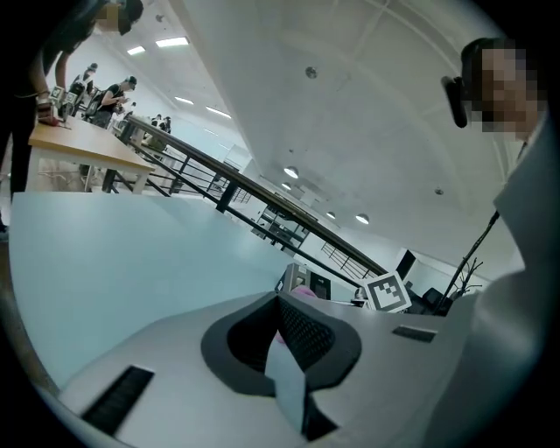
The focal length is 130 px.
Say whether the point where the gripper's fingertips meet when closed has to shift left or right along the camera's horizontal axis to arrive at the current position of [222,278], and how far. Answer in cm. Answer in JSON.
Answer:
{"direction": "left", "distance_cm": 14.2}

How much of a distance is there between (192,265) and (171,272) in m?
0.06

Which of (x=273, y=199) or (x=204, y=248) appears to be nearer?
(x=204, y=248)

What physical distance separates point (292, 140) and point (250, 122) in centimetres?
144.8

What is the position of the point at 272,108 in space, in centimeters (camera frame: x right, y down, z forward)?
(-17.7, -273.9, 252.7)

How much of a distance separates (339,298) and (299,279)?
42.1 cm

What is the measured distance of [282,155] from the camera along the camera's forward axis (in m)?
4.68

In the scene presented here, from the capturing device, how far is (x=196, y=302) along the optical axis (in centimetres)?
18.1

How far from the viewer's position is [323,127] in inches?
109.58

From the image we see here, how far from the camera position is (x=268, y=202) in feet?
2.74

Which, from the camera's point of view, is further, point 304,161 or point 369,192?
point 304,161

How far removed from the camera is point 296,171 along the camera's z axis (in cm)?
403.2

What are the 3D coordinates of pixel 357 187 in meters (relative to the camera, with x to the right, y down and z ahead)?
(2.603, -1.213, 3.990)

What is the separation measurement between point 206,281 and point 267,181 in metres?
7.27

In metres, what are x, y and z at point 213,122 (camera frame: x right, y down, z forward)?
(-2.679, -4.075, 4.170)

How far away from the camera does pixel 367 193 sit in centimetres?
386.6

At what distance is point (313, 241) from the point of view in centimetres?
765.3

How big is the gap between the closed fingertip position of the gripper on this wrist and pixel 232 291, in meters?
0.21

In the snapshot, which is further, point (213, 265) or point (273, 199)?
point (273, 199)

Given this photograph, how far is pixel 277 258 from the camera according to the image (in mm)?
629

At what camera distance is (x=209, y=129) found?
171.82 inches

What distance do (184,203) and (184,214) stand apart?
132mm

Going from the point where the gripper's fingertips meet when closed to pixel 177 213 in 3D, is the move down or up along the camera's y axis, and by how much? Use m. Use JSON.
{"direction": "up", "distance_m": 0.092}

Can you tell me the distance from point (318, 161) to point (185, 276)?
15.326 feet

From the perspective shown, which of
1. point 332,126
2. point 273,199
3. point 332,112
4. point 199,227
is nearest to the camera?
point 199,227

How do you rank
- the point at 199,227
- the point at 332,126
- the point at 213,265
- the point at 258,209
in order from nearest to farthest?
the point at 213,265, the point at 199,227, the point at 332,126, the point at 258,209

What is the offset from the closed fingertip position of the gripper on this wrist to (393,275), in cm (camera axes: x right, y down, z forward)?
(18.1, 3.3, 6.2)
